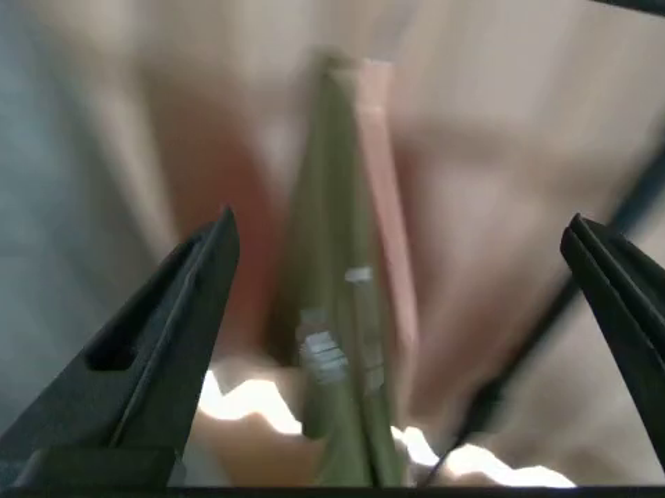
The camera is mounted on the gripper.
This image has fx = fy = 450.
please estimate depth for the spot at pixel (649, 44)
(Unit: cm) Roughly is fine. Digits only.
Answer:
35
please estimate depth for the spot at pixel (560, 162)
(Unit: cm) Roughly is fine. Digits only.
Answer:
45
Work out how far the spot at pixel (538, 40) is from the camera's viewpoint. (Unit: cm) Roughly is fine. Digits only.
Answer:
36
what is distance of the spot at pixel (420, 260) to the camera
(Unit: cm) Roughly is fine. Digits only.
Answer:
60
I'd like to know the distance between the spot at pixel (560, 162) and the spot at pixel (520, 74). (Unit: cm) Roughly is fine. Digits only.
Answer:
12
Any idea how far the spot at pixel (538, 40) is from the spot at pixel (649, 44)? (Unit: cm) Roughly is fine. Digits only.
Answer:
9
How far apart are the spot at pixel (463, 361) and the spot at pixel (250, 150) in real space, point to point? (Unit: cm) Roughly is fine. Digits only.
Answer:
54
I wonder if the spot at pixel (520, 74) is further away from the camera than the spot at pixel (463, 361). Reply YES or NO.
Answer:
NO
